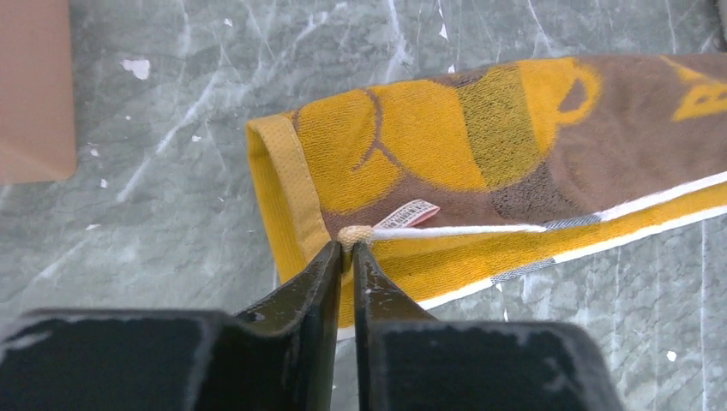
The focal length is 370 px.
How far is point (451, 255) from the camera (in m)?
0.209
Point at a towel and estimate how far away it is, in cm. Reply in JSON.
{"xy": [498, 169], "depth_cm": 22.1}
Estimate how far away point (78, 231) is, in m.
0.168
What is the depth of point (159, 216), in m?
0.178
